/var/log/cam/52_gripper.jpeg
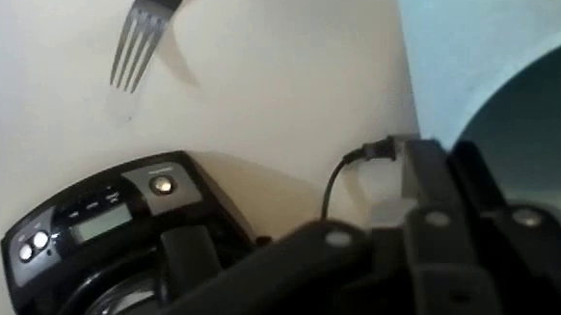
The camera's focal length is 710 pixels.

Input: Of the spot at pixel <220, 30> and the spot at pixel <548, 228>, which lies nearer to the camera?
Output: The spot at pixel <548, 228>, by the look of it.
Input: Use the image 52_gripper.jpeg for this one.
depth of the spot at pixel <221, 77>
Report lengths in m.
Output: Roughly 0.480 m.
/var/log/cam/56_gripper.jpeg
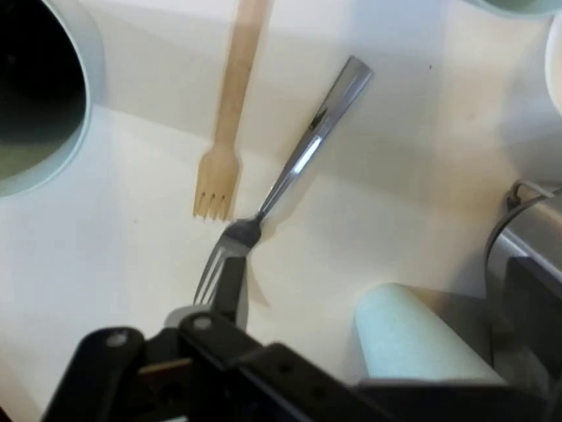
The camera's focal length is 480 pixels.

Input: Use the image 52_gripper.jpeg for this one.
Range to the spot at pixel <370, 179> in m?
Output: The depth is 0.585 m.
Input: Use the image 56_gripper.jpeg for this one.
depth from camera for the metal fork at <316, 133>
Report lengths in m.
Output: Estimated at 0.327 m.
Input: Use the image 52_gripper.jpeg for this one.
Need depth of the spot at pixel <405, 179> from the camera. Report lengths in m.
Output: I'd say 0.159 m.
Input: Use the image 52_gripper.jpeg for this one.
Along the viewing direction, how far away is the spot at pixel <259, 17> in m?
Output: 0.462 m, roughly.
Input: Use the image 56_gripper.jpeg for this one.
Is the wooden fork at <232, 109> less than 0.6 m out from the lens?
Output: yep
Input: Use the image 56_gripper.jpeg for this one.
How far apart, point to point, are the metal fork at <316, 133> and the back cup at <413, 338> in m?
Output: It comes to 0.156 m.
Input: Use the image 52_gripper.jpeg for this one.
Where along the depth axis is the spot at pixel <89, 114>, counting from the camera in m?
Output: The spot at pixel <89, 114> sits about 0.464 m away.
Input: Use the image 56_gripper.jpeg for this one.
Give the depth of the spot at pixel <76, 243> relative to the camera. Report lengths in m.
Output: Depth: 0.335 m.
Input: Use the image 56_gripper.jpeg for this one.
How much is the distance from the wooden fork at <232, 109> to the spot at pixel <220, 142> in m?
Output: They're about 0.024 m apart.
